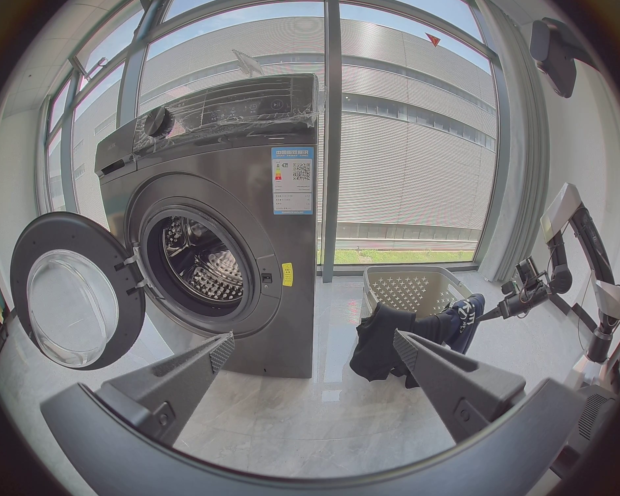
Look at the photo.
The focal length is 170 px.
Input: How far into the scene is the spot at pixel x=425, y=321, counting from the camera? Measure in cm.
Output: Roughly 39.6 centimetres from the viewpoint.
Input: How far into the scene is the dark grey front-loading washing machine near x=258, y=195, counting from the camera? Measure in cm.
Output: Roughly 27.4 centimetres from the viewpoint.
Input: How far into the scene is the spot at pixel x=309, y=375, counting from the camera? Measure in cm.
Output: Roughly 52.1 centimetres from the viewpoint.
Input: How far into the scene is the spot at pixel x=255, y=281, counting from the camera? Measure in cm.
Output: Roughly 35.6 centimetres from the viewpoint.
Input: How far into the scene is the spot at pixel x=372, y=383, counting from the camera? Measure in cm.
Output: Roughly 51.2 centimetres from the viewpoint.
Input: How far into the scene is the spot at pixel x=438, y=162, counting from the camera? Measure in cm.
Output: Roughly 92.7 centimetres from the viewpoint.
